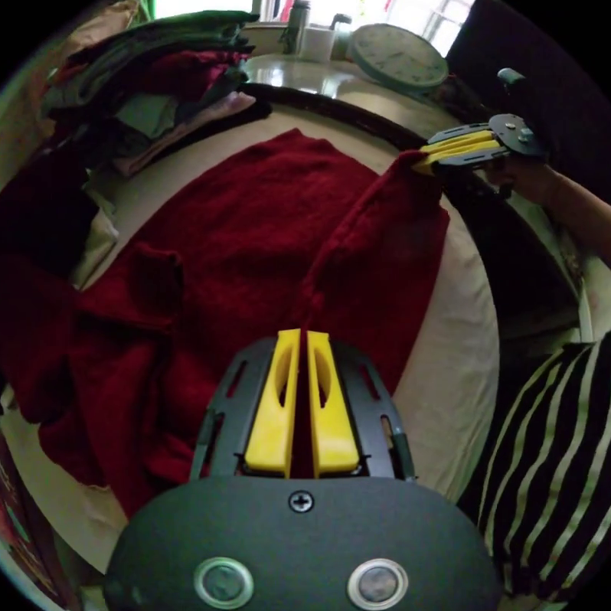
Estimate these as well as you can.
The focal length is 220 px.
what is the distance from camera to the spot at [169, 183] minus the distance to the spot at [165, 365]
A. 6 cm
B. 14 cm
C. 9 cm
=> C.
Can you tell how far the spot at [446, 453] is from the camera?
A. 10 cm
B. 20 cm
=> B.
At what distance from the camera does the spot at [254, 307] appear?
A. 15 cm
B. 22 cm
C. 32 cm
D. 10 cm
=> B.
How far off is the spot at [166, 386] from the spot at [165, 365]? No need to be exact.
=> 2 cm
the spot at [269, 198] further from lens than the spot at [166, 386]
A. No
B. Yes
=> B.
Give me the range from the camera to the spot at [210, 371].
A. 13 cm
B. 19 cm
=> B.
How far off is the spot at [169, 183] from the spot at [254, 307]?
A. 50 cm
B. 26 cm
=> B.
